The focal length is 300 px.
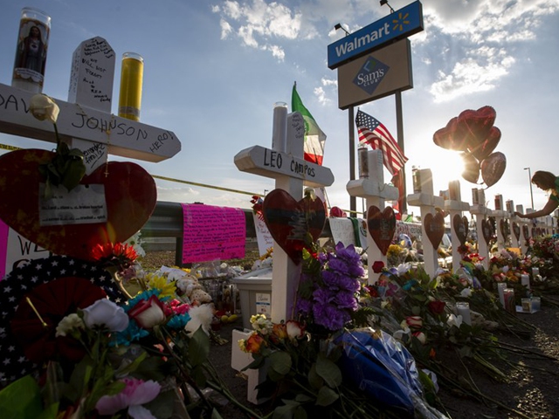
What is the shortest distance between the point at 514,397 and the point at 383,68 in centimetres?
1336

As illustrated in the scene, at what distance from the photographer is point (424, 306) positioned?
6.90 feet

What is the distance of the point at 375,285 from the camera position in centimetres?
258

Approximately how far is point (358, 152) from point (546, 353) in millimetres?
2172

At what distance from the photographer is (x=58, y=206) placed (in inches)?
45.2

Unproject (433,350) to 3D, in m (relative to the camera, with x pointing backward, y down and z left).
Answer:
(-1.81, 0.87, -0.96)

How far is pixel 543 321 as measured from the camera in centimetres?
282

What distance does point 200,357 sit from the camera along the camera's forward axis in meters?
0.95

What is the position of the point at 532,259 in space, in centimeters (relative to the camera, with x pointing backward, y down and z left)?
(-517, 90, -453)

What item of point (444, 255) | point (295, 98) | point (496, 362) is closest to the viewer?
point (496, 362)

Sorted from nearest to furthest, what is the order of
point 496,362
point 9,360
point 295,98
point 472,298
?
point 9,360
point 496,362
point 472,298
point 295,98

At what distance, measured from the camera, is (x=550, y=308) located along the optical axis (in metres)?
3.31

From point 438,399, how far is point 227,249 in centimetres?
257

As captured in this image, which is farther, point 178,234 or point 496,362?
point 178,234

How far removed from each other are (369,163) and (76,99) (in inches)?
98.1

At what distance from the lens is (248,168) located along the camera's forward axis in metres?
1.62

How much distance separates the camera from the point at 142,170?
1.35m

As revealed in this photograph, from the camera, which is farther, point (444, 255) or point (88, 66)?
point (444, 255)

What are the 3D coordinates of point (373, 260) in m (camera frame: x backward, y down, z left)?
(-2.97, 0.52, -0.95)

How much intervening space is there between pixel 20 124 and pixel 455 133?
6.48 meters

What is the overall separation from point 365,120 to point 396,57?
6.52 meters

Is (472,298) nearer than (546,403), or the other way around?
(546,403)

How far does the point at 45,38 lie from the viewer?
1.25m
